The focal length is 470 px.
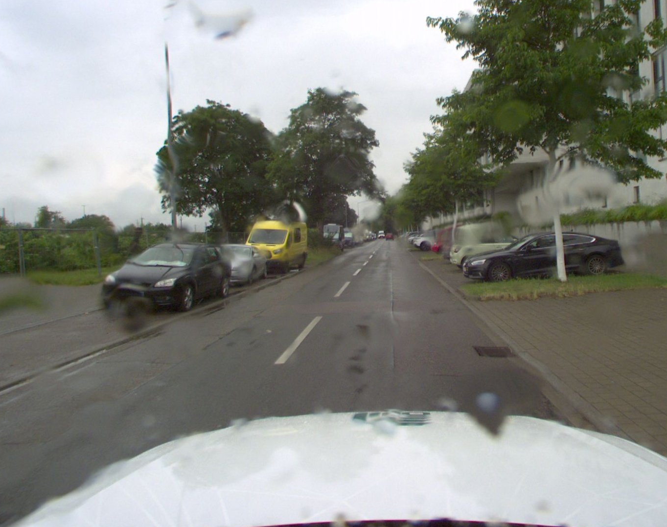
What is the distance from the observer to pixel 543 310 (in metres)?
8.57

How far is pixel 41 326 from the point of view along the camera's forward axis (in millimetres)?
10058

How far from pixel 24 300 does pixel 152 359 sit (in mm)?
9060

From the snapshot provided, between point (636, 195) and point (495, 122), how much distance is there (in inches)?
743

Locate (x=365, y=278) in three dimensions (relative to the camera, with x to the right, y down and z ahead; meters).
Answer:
(1.25, 0.50, 17.34)

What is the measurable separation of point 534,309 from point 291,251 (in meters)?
15.3

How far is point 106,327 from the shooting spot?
970cm

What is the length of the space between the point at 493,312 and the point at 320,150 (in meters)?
27.5

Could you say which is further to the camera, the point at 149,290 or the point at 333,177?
the point at 333,177

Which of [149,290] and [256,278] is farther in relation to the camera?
[256,278]

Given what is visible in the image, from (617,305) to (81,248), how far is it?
3092 cm

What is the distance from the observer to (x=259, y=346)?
7122 mm

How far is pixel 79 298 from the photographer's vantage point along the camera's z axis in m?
14.0

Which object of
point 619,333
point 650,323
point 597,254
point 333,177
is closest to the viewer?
point 619,333

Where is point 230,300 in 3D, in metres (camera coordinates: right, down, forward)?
(-2.71, 0.96, 13.47)

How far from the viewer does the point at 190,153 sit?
47.2 meters

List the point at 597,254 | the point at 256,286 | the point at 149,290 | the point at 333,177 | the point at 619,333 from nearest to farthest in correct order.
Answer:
1. the point at 619,333
2. the point at 149,290
3. the point at 597,254
4. the point at 256,286
5. the point at 333,177

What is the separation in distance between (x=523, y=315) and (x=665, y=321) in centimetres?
221

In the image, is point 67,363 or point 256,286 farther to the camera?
point 256,286

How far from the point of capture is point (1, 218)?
4986cm

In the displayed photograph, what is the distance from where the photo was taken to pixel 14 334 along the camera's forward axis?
9155 millimetres

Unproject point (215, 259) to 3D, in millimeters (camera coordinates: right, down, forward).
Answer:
(-3213, -150, 13751)

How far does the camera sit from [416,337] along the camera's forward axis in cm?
712
